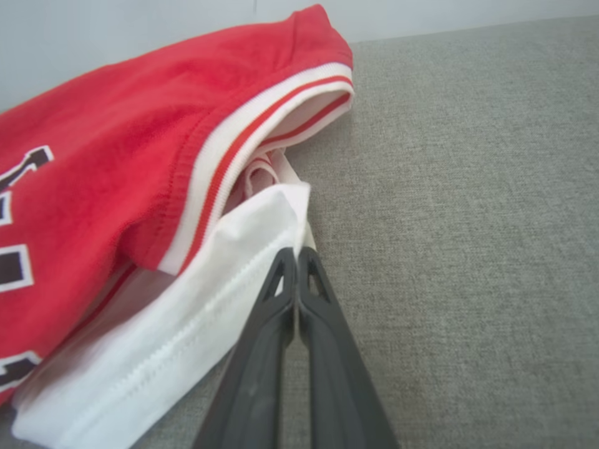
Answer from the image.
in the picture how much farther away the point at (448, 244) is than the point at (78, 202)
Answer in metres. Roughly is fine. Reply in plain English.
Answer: The distance from the camera to the point at (448, 244) minus the distance to the point at (78, 202) comes out to 0.02 m.
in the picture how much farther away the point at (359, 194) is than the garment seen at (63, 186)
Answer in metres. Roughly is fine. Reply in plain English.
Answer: The distance from the camera to the point at (359, 194) minus the distance to the garment seen at (63, 186) comes out to 0.05 m.
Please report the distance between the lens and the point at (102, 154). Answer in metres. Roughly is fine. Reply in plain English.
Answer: From the viewpoint of this photo, the point at (102, 154) is 0.10 m away.
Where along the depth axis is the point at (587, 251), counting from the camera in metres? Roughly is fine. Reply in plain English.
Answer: The point at (587, 251) is at a depth of 0.11 m.
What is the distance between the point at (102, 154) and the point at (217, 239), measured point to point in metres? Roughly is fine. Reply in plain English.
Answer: Between the point at (102, 154) and the point at (217, 239), the distance is 0.05 m.
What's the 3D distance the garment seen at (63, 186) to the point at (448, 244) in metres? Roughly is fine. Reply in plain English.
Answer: The straight-line distance between the garment seen at (63, 186) and the point at (448, 244) is 0.14 m.
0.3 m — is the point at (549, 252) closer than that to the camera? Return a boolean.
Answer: True
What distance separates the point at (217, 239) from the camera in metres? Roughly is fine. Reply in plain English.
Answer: In this image, the depth of the point at (217, 239) is roughly 0.10 m.
